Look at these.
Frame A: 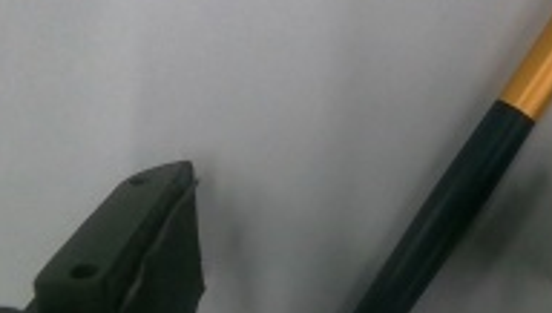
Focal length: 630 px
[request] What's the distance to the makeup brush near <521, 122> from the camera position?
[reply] 99 mm
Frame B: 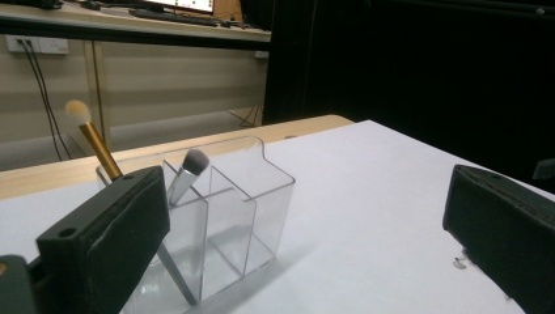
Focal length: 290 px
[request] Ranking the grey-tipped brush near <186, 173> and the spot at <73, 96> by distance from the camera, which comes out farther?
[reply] The spot at <73, 96>
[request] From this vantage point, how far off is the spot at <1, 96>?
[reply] 1047 mm
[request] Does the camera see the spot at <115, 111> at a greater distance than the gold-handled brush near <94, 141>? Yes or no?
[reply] Yes
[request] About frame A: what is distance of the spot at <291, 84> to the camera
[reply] 107 mm
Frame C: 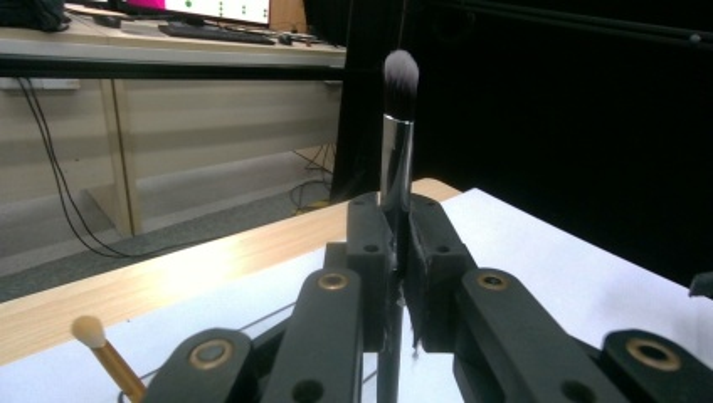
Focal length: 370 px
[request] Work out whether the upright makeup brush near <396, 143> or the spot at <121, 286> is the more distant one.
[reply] The spot at <121, 286>
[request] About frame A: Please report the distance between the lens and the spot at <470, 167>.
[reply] 101 mm
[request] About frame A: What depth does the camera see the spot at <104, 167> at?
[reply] 110 mm
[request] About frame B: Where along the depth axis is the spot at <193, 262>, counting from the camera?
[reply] 185 mm
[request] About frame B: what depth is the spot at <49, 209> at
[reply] 268 mm
